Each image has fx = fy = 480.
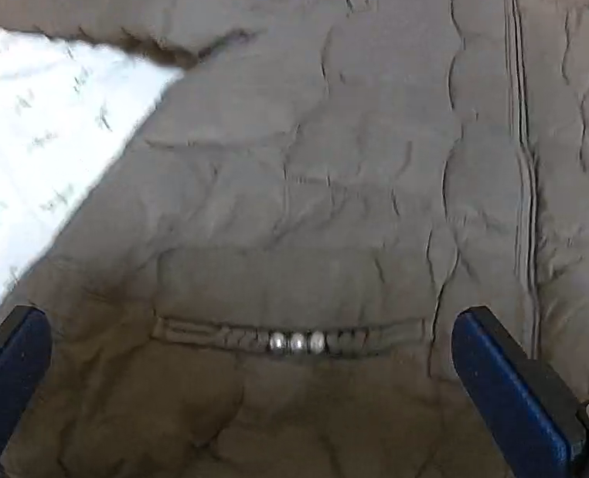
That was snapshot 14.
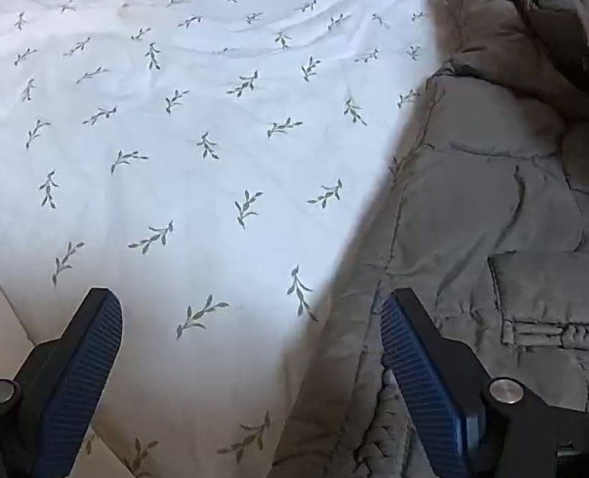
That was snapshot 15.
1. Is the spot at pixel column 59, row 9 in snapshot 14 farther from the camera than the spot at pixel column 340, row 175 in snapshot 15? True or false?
True
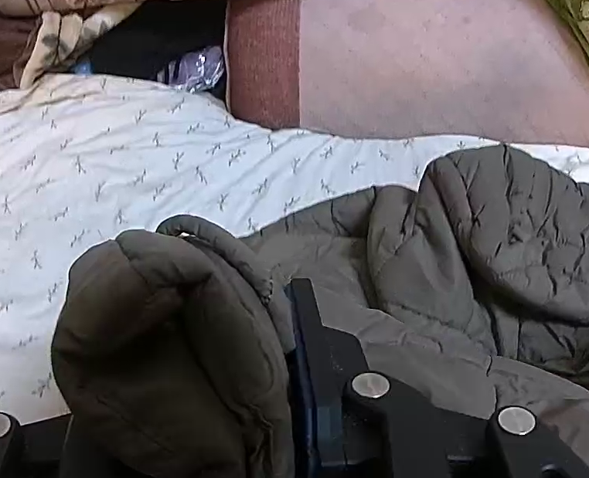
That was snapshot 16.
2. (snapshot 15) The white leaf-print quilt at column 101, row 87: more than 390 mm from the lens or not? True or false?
False
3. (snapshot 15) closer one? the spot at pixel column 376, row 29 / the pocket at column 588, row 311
The pocket at column 588, row 311
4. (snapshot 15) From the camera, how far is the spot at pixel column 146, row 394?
191 mm
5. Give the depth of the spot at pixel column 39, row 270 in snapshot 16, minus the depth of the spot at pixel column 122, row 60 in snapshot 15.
106 mm
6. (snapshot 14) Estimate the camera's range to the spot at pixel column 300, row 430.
198 mm
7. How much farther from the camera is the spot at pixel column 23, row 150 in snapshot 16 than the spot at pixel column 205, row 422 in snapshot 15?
351 mm
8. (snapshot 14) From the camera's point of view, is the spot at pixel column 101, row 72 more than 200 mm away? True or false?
True
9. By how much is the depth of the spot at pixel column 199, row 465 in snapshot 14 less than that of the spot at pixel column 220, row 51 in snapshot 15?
152 mm
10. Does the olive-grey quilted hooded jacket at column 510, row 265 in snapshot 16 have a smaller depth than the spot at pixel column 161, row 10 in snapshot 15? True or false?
True
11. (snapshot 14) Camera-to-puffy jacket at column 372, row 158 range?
276 mm
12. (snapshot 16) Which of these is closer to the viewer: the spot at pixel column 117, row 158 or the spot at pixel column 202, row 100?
The spot at pixel column 117, row 158
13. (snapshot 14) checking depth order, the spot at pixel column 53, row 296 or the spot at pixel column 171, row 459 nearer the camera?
The spot at pixel column 171, row 459
